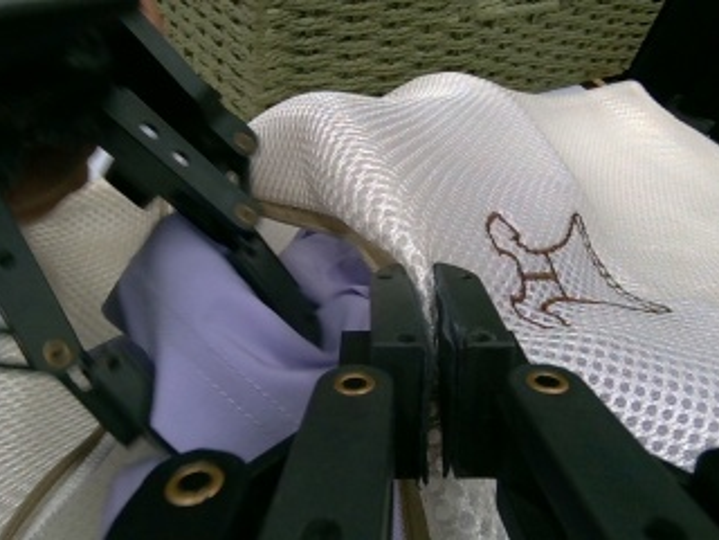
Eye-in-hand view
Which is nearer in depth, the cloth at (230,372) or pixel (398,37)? The cloth at (230,372).
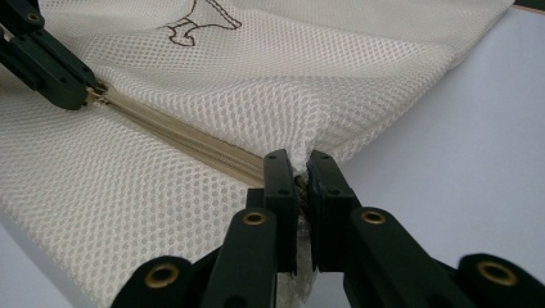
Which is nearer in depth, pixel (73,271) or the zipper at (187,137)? Pixel (73,271).
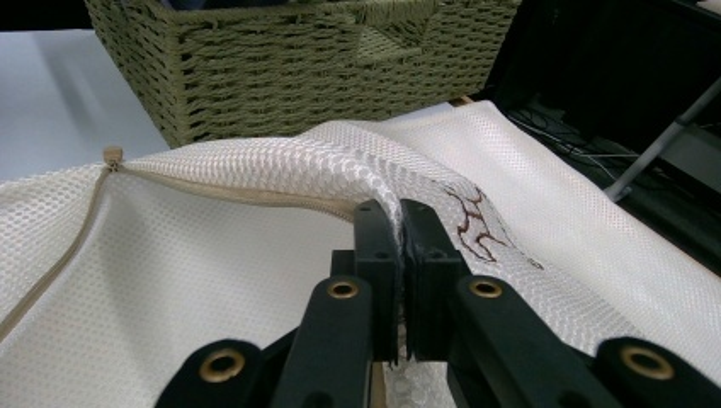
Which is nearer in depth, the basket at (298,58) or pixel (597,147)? The basket at (298,58).
